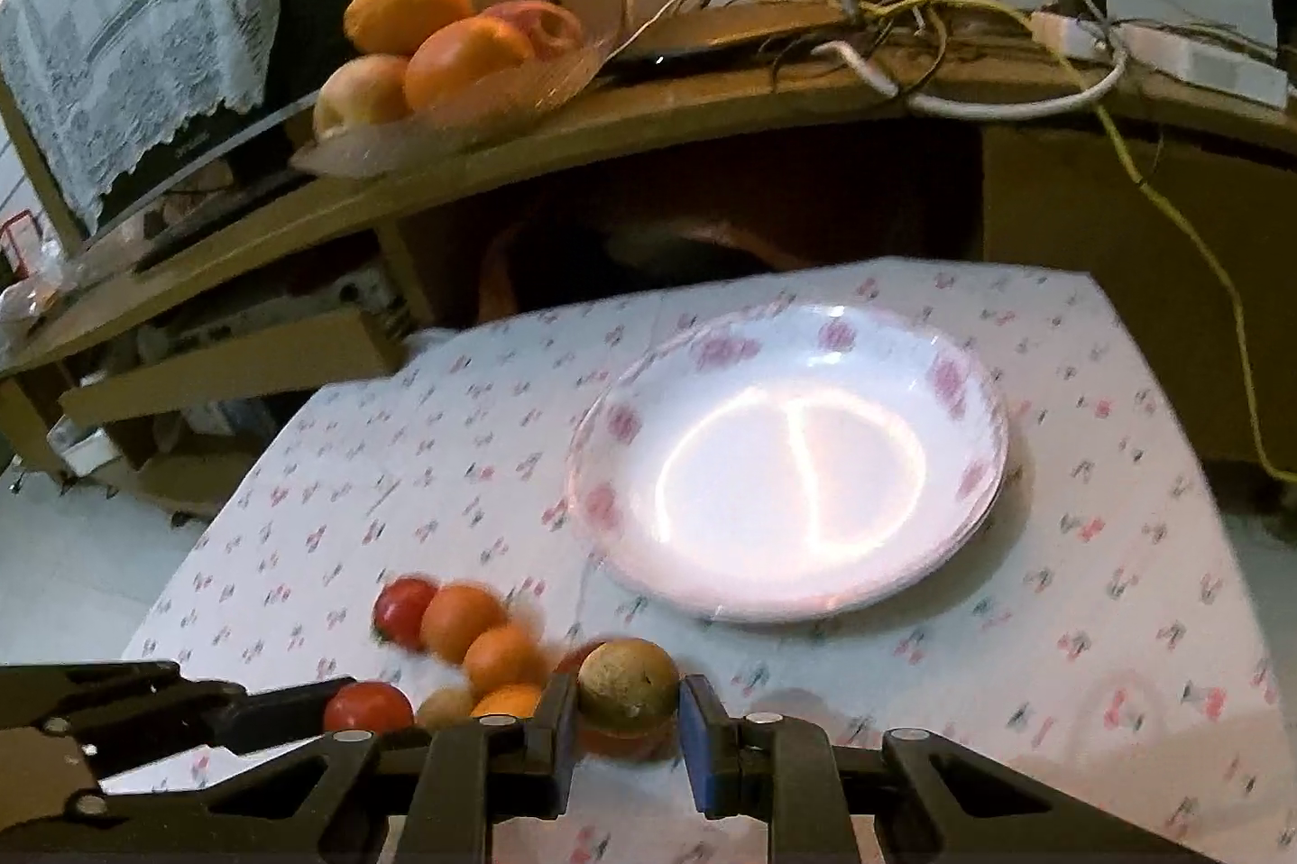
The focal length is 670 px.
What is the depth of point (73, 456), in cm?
87.2
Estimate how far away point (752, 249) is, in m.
0.409
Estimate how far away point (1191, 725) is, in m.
0.154
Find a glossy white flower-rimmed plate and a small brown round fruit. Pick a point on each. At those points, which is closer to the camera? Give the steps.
Glossy white flower-rimmed plate: at (786, 461), depth ≈ 28.2 cm
Small brown round fruit: at (630, 676), depth ≈ 12.9 cm
Compare the depths: 12.9 < 28.2
Answer: small brown round fruit
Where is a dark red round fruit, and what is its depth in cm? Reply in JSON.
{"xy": [400, 608], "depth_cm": 26.6}
